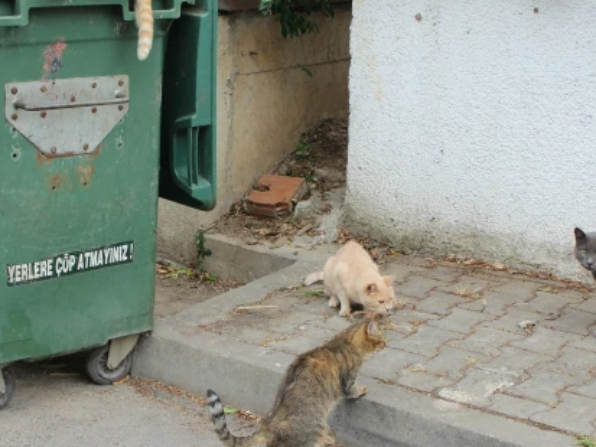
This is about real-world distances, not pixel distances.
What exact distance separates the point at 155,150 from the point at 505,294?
1.85 m

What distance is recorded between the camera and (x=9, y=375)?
4.32m

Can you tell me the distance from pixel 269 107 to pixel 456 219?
1529 mm

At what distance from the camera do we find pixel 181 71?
4567 millimetres

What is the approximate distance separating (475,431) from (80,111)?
6.43 ft

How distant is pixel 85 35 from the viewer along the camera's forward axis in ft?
13.2

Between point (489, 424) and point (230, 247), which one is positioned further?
point (230, 247)

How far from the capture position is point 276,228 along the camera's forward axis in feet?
19.7

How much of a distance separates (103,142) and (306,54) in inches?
105

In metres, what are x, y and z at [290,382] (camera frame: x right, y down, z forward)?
(-0.03, 0.57, 3.69)

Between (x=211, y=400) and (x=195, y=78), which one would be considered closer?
(x=211, y=400)

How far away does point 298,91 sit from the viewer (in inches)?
260

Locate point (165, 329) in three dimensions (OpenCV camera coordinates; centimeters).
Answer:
(-60, 48, 463)

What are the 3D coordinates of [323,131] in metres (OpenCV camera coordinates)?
(0.17, -0.61, 6.82)

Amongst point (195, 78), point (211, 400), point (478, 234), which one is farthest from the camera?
point (478, 234)

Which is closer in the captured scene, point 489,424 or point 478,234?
point 489,424

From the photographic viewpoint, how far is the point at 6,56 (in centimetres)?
382

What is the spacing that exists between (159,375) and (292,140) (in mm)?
2435

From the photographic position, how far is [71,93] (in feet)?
13.2

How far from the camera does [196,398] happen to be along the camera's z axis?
4439 mm

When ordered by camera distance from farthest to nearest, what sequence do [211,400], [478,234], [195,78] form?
[478,234]
[195,78]
[211,400]

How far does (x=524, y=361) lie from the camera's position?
424cm

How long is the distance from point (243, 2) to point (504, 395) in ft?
9.87
